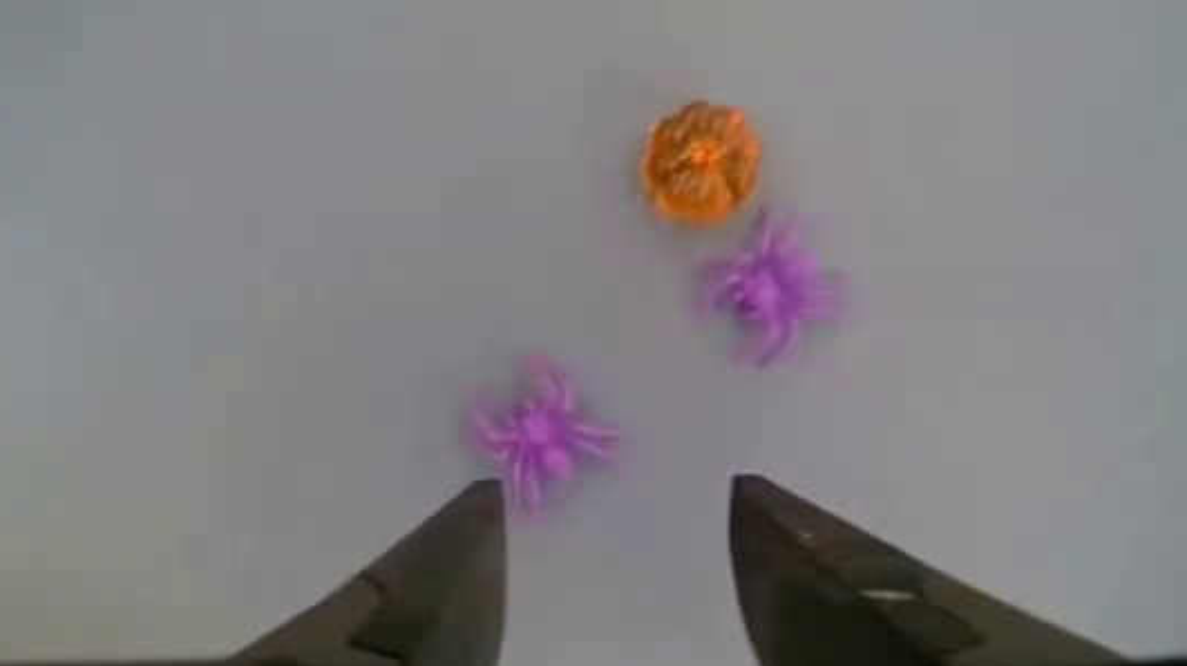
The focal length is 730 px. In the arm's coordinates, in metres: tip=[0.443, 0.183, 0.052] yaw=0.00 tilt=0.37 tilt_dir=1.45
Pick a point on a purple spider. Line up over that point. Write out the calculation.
Purple spider: at (530, 434)
Going straight down, the gripper lands at: (584, 487)
Error right in the image ≈ -0.012 m
Error up in the image ≈ 0.011 m
Image right, in the arm's axes = (cos(yaw), sin(yaw)) = (cos(0.00), sin(0.00)) = (1.000, 0.000)
Image up, in the arm's axes = (-sin(yaw), cos(yaw)) = (0.000, 1.000)
Move = error right × image right + error up × image up = -0.012 × (1.000, 0.000) + 0.011 × (0.000, 1.000) = (-0.012, 0.011) m
Target = tip + move = (0.443, 0.183) + (-0.012, 0.011) = (0.431, 0.194) m
Length of the move = √((-0.012)² + 0.011²) = 0.016 m
Lined up before moving (within 0.02 m)? 0.016 < 0.02, so yes
